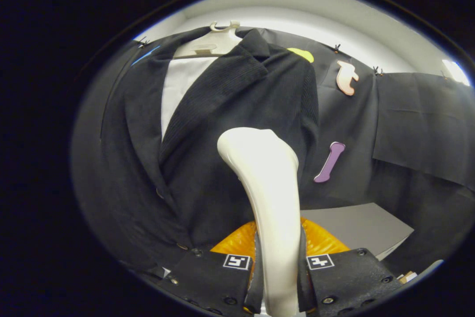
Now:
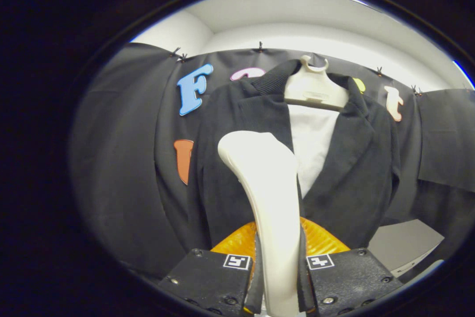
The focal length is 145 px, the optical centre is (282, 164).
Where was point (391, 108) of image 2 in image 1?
[342, 82]
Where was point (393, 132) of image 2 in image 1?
[309, 79]
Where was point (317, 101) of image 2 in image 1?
[206, 53]
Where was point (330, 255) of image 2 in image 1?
on the gripper
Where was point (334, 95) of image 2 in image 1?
[228, 44]
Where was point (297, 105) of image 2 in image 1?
[182, 58]
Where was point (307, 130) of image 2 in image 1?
[181, 77]
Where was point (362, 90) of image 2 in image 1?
[309, 62]
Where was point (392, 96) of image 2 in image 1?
[346, 71]
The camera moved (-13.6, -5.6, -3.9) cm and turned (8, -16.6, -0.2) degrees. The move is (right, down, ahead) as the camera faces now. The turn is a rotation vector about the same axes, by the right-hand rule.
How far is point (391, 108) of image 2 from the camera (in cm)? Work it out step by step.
Match in image 1: (342, 82)
Lens distortion: too large to triangulate
Estimated depth ≈ 62.3 cm
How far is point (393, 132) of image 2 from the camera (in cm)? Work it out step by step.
Match in image 1: (309, 79)
Lens distortion: too large to triangulate
Estimated depth ≈ 24.1 cm
